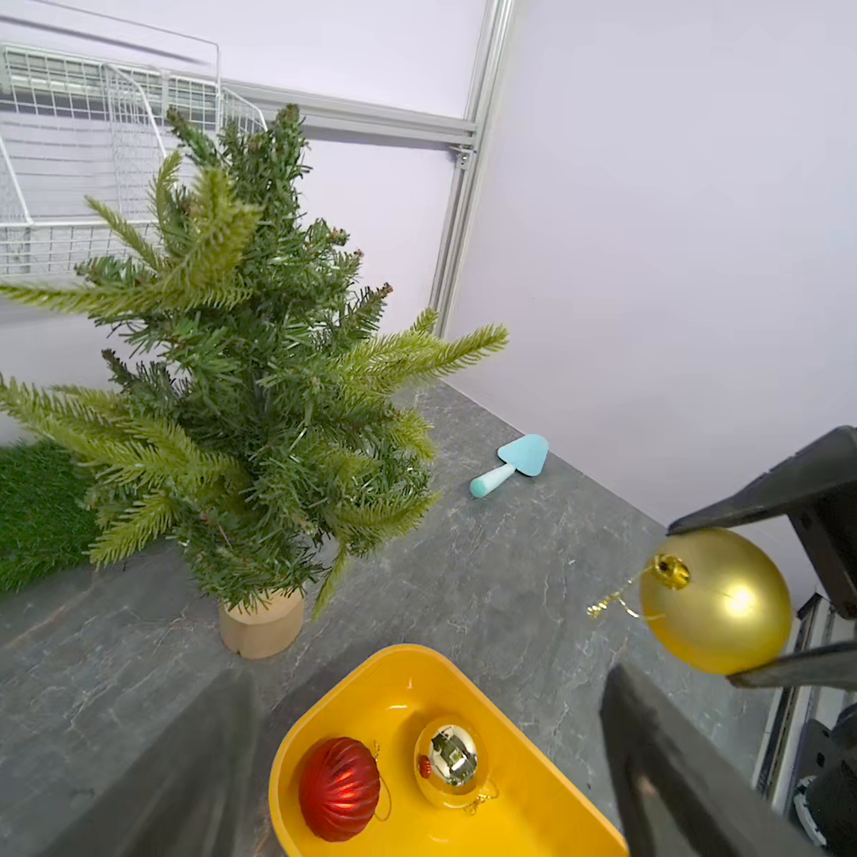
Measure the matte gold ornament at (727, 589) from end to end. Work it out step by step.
Actual span ≈ 5.1 cm
Edges: (679, 658), (757, 547)
Apparent span = √((757 - 679)² + (658 - 547)²) = 136 px
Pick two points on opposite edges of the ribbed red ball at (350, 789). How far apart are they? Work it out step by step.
Actual span ≈ 5.6 cm
Edges: (298, 789), (381, 789)
Apparent span = 381 - 298 = 83 px
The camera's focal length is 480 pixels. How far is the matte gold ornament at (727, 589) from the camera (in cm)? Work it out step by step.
Depth = focal length · actual span / apparent span = 480 · 5.1 / 136 = 18.0 cm
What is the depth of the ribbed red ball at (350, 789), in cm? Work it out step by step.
Depth = focal length · actual span / apparent span = 480 · 5.6 / 83 = 32.4 cm
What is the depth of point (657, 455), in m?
0.725
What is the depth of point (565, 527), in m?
0.657
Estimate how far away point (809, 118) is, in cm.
53.5
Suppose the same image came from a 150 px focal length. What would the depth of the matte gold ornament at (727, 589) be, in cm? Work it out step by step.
Depth = focal length · actual span / apparent span = 150 · 5.1 / 136 = 5.6 cm
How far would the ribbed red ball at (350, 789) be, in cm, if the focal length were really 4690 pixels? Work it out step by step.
Depth = focal length · actual span / apparent span = 4690 · 5.6 / 83 = 316.4 cm
